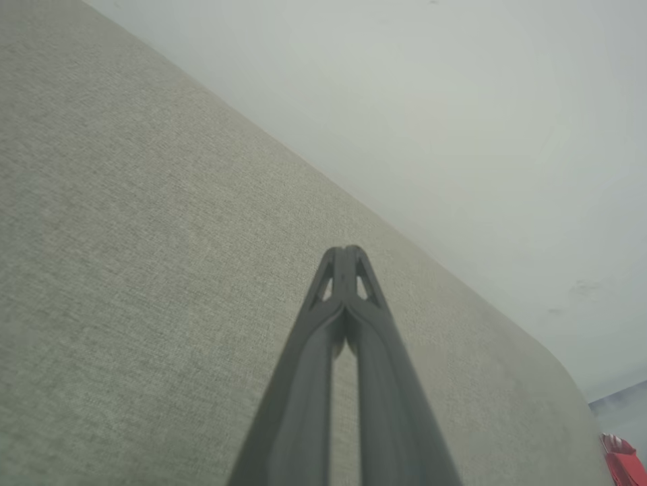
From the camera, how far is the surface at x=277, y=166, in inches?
14.1 inches.
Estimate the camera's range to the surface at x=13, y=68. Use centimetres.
23.0 centimetres.
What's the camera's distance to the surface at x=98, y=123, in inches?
9.6 inches.
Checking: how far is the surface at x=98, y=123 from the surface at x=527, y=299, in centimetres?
89.2 centimetres.
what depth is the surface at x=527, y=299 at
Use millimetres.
785 millimetres.
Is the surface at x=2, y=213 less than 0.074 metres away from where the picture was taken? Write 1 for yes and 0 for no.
0
